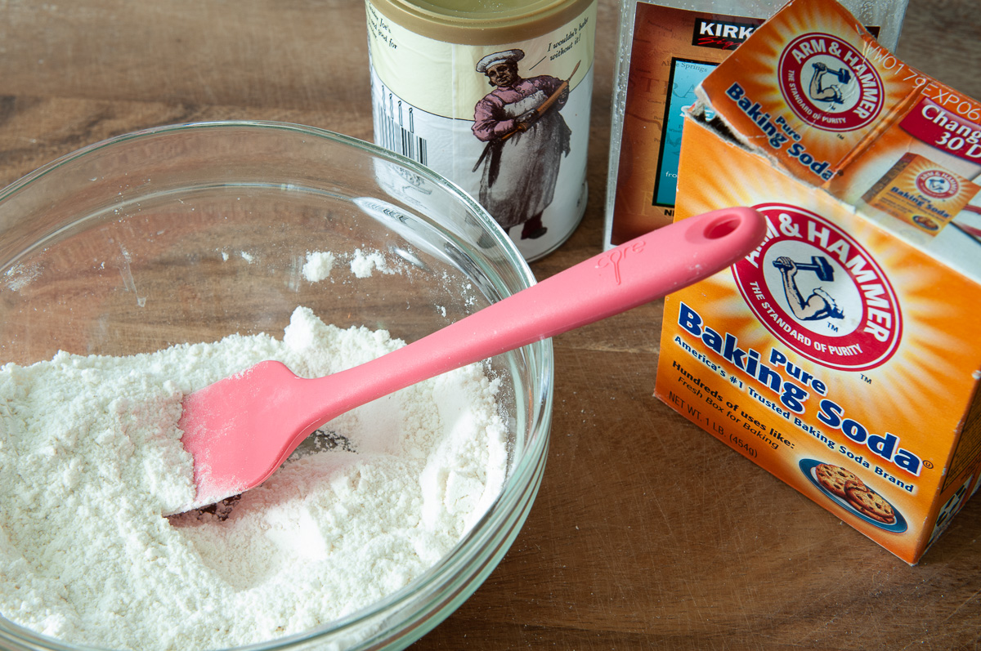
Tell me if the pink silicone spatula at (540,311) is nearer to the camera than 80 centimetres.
Yes
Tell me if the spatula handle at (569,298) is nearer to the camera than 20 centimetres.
No
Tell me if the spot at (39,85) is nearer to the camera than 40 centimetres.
No
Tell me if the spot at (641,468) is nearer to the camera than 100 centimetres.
Yes
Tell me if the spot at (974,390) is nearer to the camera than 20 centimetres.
No
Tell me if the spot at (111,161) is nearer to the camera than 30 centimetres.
No
